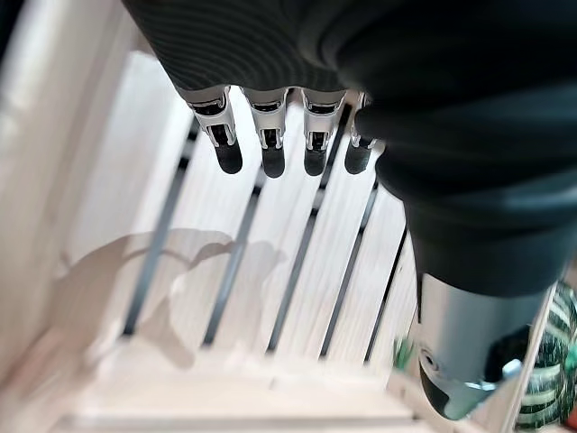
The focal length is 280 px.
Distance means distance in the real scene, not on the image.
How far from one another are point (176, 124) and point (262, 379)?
265 millimetres

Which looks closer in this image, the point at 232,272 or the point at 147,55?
the point at 147,55

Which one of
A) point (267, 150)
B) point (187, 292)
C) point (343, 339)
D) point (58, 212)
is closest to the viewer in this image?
point (267, 150)

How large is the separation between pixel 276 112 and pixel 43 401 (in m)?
0.237

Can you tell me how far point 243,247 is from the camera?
0.301 meters

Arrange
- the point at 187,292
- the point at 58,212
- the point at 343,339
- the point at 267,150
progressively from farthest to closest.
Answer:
the point at 343,339 → the point at 187,292 → the point at 58,212 → the point at 267,150

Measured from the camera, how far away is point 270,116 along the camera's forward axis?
0.466 ft

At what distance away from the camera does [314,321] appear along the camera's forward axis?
1.156ft

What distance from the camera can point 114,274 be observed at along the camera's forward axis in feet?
0.857

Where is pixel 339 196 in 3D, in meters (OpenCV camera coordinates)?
(0.052, -0.044, 0.330)

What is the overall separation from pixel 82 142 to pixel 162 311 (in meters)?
0.166

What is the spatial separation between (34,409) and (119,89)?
0.239 m

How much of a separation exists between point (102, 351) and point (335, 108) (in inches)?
10.87

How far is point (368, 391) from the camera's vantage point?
349 mm

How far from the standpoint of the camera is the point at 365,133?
6.5 cm

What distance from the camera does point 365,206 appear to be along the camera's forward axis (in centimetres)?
34.4

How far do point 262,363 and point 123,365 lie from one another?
5.56 inches

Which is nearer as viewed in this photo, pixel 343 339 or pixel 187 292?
pixel 187 292

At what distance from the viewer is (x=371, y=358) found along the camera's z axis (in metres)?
0.393

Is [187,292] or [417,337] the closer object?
[187,292]

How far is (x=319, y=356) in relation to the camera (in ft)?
1.176

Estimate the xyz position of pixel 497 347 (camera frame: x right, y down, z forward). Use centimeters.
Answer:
(4.8, 2.7, 6.7)

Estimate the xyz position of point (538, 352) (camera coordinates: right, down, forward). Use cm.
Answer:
(28.1, 13.7, 32.5)
